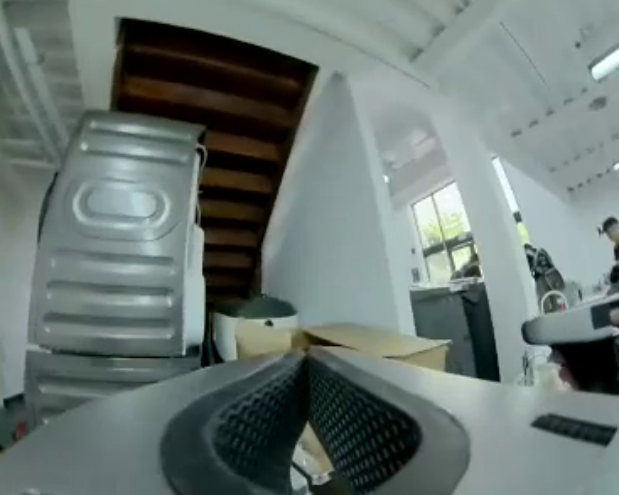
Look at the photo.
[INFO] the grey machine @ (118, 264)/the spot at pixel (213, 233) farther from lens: The spot at pixel (213, 233).
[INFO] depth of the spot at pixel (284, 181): 2.2 m.
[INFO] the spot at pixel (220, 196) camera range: 1.9 m.
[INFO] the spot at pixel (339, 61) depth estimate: 1.3 m.
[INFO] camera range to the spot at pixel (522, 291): 1.2 m.
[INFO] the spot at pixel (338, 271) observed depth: 1.4 m.
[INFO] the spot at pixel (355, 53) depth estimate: 1.2 m.
